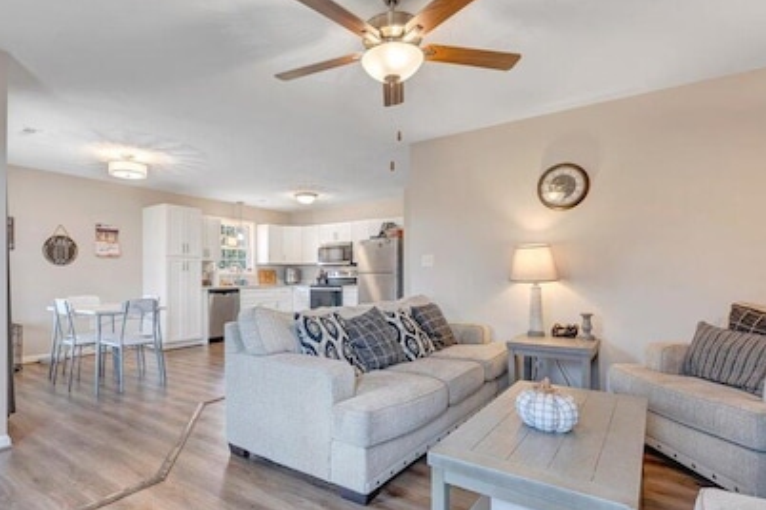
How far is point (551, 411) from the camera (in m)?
1.713
